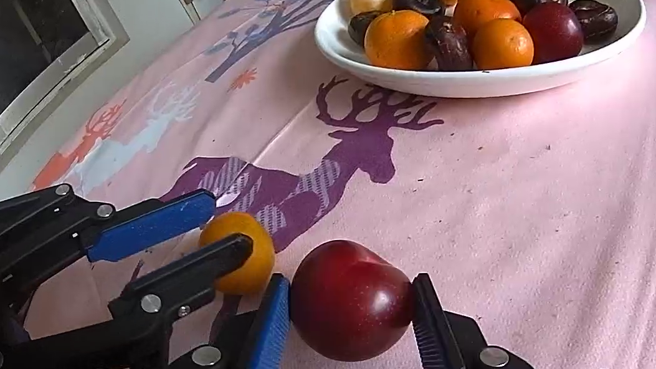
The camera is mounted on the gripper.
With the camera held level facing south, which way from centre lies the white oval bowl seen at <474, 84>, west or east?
west
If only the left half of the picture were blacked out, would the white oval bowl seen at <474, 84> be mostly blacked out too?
no
